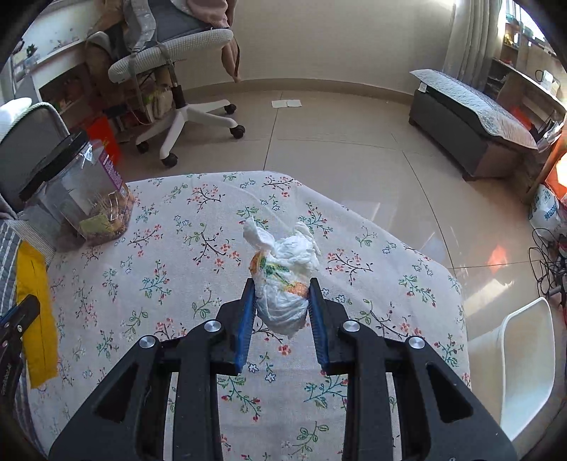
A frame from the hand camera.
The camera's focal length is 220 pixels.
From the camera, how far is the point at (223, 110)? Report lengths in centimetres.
roughly 106.7 centimetres

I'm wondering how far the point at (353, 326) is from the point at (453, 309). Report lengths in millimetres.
roughly 203 millimetres

